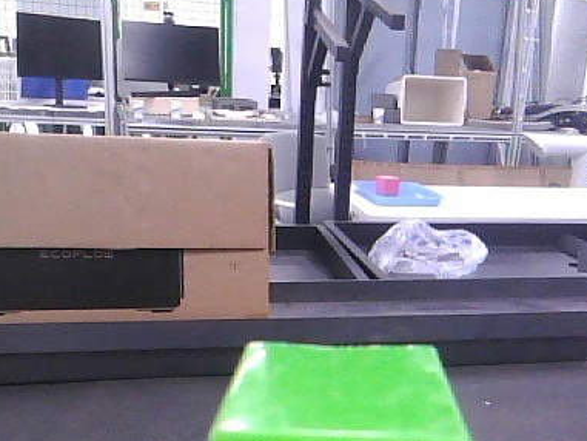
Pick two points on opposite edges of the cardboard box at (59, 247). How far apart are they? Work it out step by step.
True span ≈ 20.4 cm
Opposite edges: (59, 136), (59, 319)
Span in the image = 319 - 136 = 183 px
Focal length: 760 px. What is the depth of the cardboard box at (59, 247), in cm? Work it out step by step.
Distance from the camera = focal length * true span / span in the image = 760 * 20.4 / 183 = 84.7 cm
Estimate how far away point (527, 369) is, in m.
1.007
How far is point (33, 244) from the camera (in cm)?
84.9
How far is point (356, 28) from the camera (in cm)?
150.7
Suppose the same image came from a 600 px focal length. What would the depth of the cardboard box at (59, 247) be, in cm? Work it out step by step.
Distance from the camera = focal length * true span / span in the image = 600 * 20.4 / 183 = 66.9 cm
